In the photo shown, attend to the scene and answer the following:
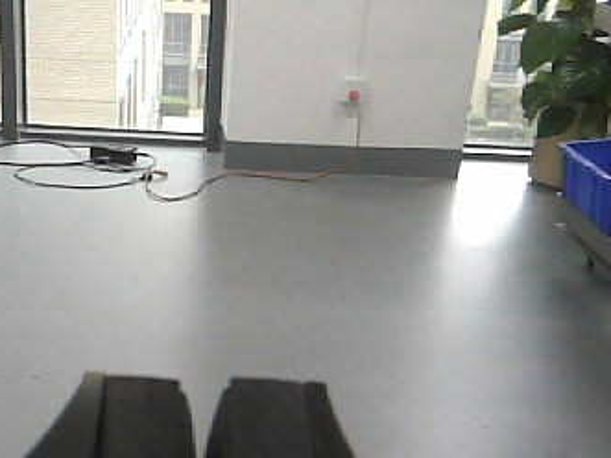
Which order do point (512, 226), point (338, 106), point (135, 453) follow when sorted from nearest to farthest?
point (135, 453), point (512, 226), point (338, 106)

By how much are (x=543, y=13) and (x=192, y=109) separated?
134.1 centimetres

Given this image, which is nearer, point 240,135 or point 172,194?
point 172,194

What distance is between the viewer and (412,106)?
3.402 metres

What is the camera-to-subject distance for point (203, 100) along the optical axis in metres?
3.633

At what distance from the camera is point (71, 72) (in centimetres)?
357.3

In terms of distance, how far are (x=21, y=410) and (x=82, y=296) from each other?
0.535 meters

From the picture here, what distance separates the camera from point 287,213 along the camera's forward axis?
2961mm

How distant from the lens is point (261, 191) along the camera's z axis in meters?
3.149

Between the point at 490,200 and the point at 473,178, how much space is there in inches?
9.82

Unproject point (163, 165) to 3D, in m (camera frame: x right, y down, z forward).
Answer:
(-0.521, -0.237, 3.342)

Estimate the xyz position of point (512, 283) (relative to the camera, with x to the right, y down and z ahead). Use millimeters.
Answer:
(554, 149, 2578)

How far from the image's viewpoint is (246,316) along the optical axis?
7.293 ft

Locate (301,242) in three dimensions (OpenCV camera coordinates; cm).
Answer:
(-0.9, 4.2, 272.0)

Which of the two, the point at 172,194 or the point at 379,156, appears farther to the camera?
the point at 379,156

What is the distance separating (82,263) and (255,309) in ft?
1.727

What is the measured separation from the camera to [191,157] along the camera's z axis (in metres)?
3.475

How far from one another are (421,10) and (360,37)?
22.6 centimetres

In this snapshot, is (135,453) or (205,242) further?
(205,242)

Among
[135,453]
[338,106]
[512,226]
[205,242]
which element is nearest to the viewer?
[135,453]

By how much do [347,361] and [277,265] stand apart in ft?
1.792

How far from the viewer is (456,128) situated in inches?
135.50

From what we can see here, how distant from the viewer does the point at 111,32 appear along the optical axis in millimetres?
3539
